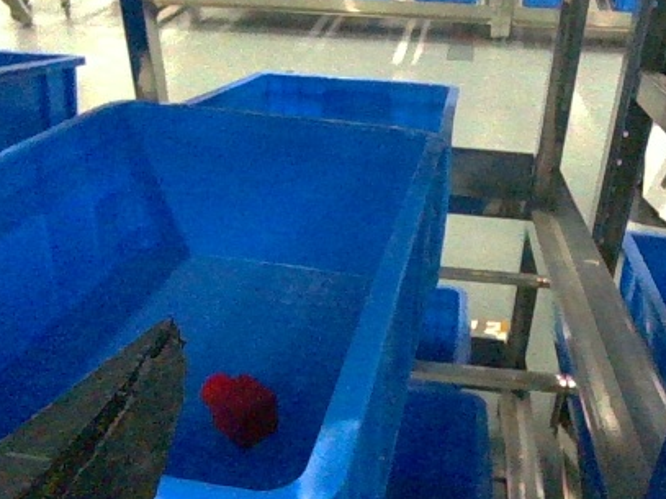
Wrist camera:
width across the red block at pixel (241, 408) (cm): 4.2
estimated 3D distance, the blue box at pixel (403, 285) to the red block at pixel (241, 408) (cm): 16.0
the red block at pixel (241, 408) maximum length (cm): 5.9
the blue box at pixel (403, 285) vs the red block at pixel (241, 408) nearer: blue box
